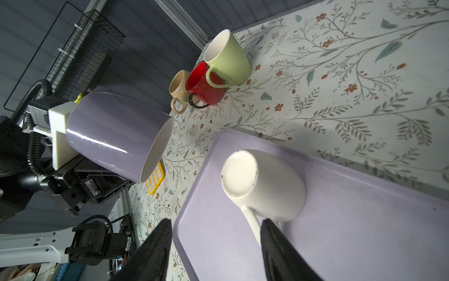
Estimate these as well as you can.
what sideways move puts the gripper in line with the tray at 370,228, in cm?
16.1 to the right
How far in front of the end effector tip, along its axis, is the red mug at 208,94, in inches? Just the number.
14.7
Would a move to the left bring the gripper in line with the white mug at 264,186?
no
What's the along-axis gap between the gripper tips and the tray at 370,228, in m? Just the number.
0.042
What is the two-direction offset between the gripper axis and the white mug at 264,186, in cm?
5.3 to the right / 3.3 down
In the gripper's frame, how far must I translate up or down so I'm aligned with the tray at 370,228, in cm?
6.5 down
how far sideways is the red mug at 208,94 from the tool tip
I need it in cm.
1.8 to the left
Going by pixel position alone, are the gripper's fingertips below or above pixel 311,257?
above
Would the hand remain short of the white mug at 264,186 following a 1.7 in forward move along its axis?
yes
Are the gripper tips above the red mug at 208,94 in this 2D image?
no
